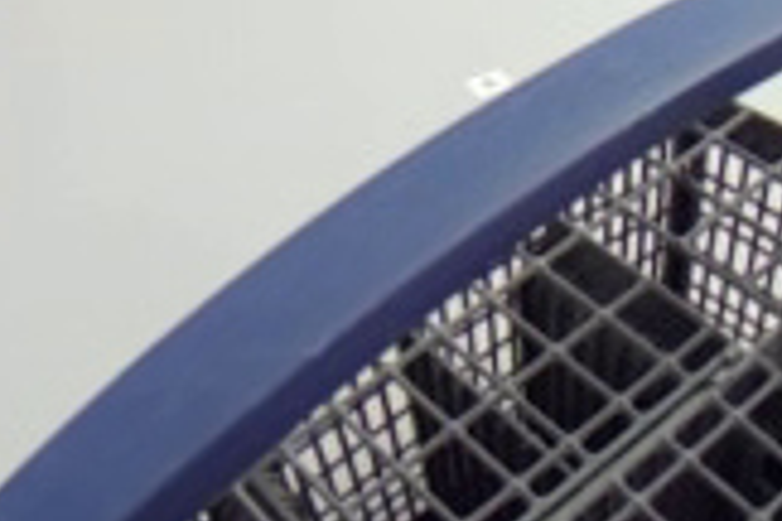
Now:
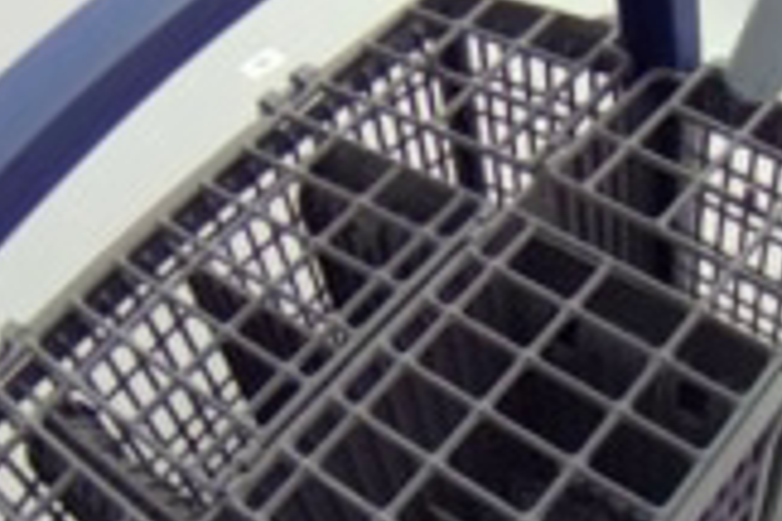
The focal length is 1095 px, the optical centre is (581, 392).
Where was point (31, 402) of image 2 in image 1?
[292, 433]
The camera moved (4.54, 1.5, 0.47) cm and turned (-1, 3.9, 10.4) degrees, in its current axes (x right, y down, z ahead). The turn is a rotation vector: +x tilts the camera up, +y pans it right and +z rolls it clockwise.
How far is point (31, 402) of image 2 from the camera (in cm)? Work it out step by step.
Same point in image 1: (292, 433)
Lens distortion: too large to triangulate
Estimated depth ≈ 21.6 cm
